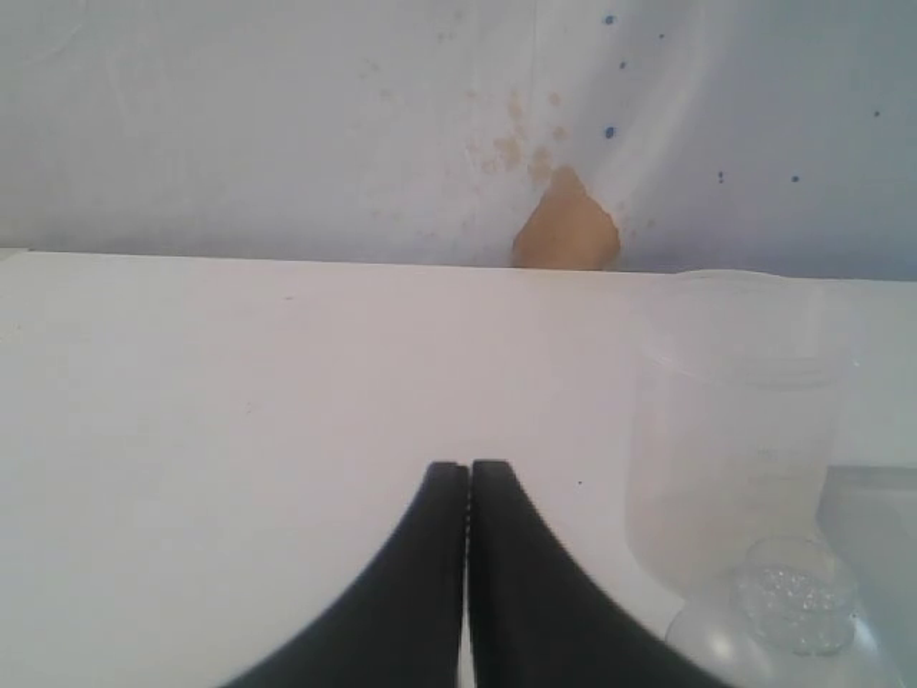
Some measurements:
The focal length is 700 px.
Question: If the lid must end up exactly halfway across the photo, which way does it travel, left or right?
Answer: Left.

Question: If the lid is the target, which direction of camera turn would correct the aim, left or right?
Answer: Right.

